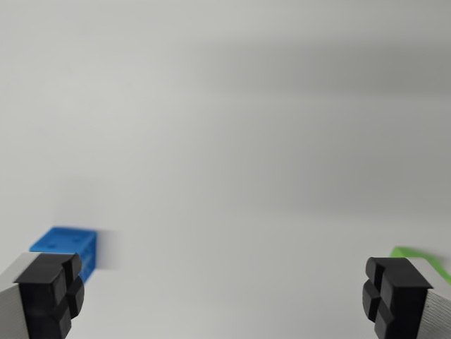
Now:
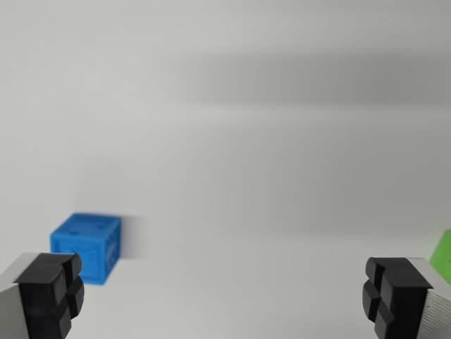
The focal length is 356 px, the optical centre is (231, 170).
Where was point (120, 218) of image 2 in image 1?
[96, 232]
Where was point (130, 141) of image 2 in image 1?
[104, 162]
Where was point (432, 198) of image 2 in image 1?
[381, 216]
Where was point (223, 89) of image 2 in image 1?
[189, 116]
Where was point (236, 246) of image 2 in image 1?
[203, 258]
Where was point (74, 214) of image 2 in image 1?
[53, 228]
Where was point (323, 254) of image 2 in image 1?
[283, 266]
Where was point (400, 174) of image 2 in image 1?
[352, 194]
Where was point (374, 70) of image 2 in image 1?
[326, 101]
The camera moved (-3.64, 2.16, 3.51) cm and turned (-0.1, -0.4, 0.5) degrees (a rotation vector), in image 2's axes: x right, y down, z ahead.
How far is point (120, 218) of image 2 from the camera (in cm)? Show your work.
Same point in image 1: (96, 232)
Lens distortion: small
Corrected for the turn = (96, 232) rotated by (0.1, 0.4, -0.5) degrees = (99, 232)
Parallax in x = 99 - 120 = -21 px
Pixels from centre = 99 - 231 = -132 px
Depth = (focal length * move right - pixels from centre * move ahead) / parallax = (356 * (-3.64) - (-132) * 3.51) / (-21) = (-1295.84 - (-463.32)) / (-21) = -832.52 / (-21) = 39.6 cm
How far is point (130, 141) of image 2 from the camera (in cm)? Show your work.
Same point in image 1: (104, 162)
Lens distortion: small
Corrected for the turn = (104, 162) rotated by (0.1, 0.4, -0.5) degrees = (107, 162)
Parallax in x = 107 - 130 = -23 px
Pixels from centre = 107 - 231 = -124 px
Depth = (focal length * move right - pixels from centre * move ahead) / parallax = (356 * (-3.64) - (-124) * 3.51) / (-23) = (-1295.84 - (-435.24)) / (-23) = -860.6 / (-23) = 37.4 cm
